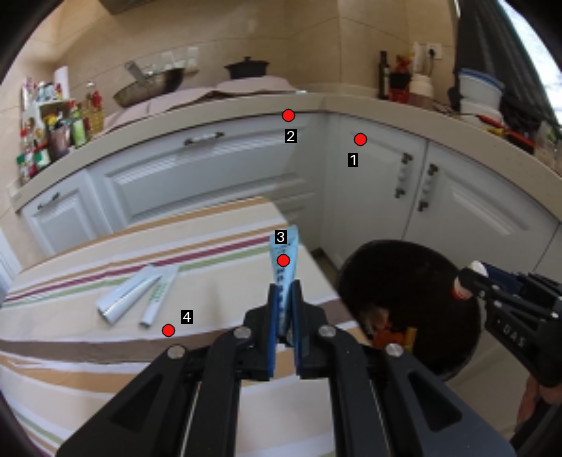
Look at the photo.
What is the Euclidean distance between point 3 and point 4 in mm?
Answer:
151 millimetres
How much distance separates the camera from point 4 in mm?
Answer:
181 millimetres
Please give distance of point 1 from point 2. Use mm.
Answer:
236 millimetres
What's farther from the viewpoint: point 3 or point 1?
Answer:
Point 1
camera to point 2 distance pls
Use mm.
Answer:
608 millimetres
